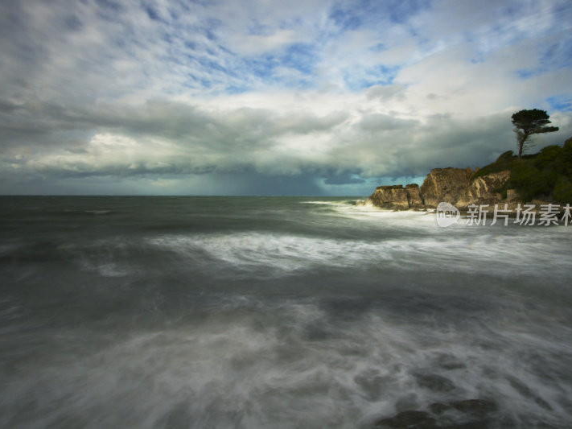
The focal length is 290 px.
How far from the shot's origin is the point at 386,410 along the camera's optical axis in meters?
2.69

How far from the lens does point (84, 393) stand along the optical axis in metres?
3.04

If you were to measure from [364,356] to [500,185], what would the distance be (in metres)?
29.6

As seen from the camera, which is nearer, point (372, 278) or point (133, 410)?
point (133, 410)

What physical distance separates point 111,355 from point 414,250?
10.4 m

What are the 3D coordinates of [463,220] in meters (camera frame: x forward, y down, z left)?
(22.31, 0.53, -14.05)

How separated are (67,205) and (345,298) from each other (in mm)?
65162

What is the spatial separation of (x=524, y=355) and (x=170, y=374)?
4369mm

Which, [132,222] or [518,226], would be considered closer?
[518,226]

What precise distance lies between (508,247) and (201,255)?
476 inches

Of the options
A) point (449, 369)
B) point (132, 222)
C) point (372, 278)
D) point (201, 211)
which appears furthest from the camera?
point (201, 211)

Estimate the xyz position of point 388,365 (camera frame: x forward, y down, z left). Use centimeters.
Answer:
(345, 183, -125)

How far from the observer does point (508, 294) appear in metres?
6.01

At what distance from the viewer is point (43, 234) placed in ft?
54.3

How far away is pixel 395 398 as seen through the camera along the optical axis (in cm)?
285

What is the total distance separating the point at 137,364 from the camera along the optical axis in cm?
354

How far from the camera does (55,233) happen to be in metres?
17.3

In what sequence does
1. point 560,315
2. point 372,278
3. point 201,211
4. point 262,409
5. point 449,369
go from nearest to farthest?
point 262,409 < point 449,369 < point 560,315 < point 372,278 < point 201,211

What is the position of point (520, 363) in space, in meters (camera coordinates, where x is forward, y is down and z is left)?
(3.39, 1.80, -2.82)

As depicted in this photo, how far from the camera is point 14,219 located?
85.9ft

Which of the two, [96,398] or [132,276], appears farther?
[132,276]

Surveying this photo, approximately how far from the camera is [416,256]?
33.0ft

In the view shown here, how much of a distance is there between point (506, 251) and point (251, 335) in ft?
35.5
